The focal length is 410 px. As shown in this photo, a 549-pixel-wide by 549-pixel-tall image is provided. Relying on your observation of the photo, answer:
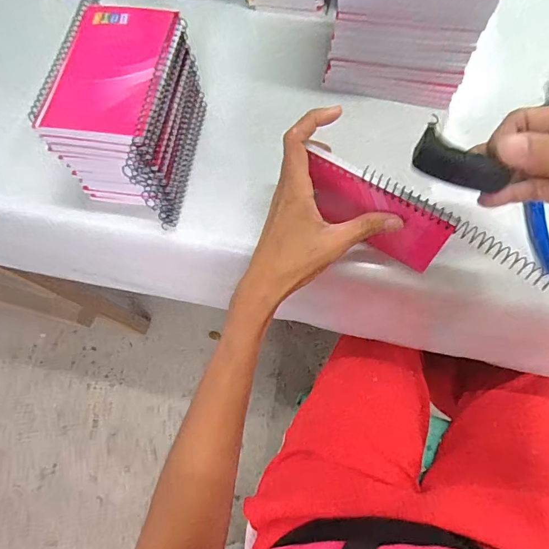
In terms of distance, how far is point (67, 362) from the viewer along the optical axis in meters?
1.094

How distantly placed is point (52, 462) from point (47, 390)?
0.592 ft

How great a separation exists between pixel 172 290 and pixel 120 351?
0.682m

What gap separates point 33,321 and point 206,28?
943mm

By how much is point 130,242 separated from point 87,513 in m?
0.869

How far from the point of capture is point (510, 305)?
38.4cm

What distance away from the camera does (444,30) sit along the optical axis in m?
0.378

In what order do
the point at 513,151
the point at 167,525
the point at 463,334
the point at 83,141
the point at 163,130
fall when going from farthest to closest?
the point at 463,334 > the point at 163,130 > the point at 83,141 > the point at 167,525 > the point at 513,151

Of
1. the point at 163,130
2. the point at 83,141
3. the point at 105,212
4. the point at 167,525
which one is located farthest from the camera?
the point at 105,212

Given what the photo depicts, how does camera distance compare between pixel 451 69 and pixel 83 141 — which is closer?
pixel 83 141

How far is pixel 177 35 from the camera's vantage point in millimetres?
340

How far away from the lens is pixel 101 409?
105.8 cm

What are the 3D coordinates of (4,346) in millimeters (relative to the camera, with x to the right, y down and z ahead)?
(-717, 193, 1075)

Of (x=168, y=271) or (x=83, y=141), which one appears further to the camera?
(x=168, y=271)

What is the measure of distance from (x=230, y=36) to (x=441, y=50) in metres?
0.225

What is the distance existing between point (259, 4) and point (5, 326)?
102.7 cm

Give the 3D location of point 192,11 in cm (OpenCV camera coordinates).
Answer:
(-9.3, -29.8, 48.0)

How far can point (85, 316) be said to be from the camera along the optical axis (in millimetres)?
1012

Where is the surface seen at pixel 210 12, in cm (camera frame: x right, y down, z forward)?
(-7.3, -29.7, 48.0)

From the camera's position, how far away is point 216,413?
12.00 inches

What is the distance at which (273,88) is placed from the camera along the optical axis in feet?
1.485

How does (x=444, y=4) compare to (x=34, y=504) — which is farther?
(x=34, y=504)

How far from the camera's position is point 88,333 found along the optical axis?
43.76 inches
